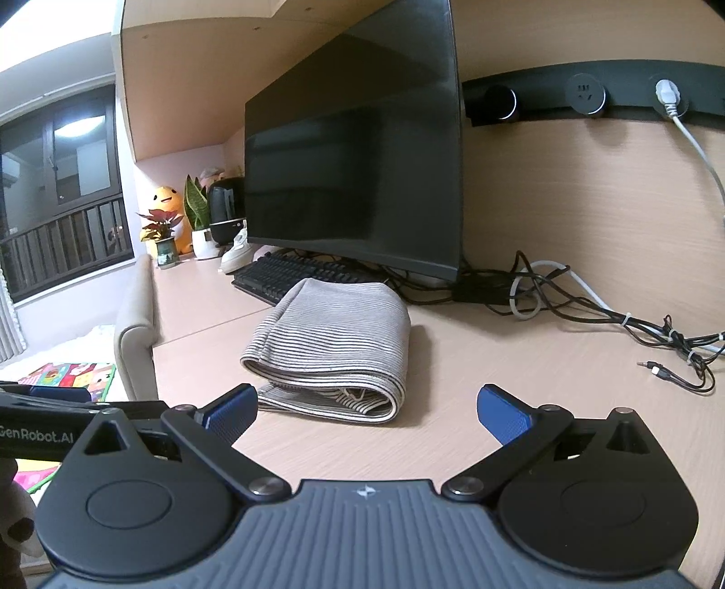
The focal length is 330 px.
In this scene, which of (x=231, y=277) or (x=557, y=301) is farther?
(x=231, y=277)

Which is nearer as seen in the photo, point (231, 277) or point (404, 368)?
point (404, 368)

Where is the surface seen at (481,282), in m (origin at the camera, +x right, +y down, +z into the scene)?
(0.178, -0.044, 0.568)

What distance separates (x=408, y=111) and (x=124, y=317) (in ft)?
2.00

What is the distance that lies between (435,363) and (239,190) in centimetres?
98.6

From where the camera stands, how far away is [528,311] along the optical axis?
0.50 meters

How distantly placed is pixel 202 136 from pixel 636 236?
1.59 metres

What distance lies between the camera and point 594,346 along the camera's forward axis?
1.285ft

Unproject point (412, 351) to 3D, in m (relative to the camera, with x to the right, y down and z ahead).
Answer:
(0.047, 0.056, 0.452)

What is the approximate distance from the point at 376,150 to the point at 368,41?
0.20 meters

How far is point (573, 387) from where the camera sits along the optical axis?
1.080 ft

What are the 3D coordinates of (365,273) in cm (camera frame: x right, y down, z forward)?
(-1.8, -6.0, 59.8)

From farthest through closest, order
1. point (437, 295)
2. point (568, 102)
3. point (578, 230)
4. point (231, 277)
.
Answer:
point (231, 277) → point (437, 295) → point (578, 230) → point (568, 102)

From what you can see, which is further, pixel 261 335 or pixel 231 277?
pixel 231 277

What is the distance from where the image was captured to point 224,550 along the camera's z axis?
39mm

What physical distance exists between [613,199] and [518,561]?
0.51 meters

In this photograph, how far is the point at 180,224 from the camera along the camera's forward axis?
127.7cm

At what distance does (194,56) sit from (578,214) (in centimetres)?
78.8

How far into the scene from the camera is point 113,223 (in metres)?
1.89

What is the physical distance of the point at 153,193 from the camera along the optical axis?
1.42 meters

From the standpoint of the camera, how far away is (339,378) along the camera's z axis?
329 millimetres

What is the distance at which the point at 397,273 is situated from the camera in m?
0.63

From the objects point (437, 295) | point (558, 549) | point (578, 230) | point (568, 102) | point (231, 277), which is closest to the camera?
point (558, 549)
